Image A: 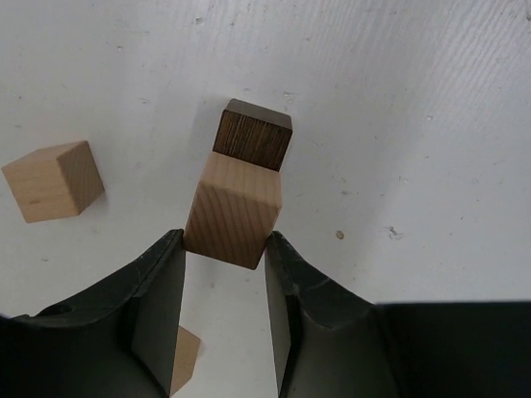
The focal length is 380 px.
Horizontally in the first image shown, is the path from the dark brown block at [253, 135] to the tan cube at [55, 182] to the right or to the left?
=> left
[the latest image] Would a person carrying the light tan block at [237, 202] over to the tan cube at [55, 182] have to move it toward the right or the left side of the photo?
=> left
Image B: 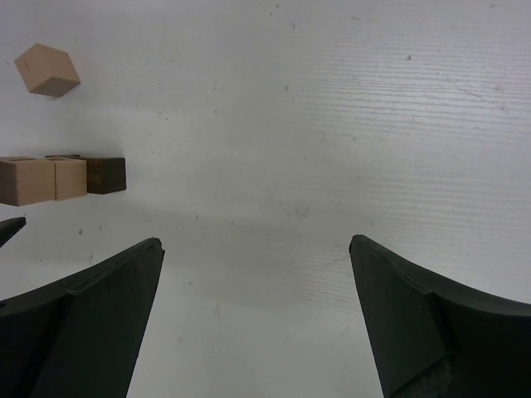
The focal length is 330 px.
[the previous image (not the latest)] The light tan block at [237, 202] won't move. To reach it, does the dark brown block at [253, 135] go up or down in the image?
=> down
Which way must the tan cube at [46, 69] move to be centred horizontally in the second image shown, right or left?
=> right
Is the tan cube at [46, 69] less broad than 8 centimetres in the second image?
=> Yes
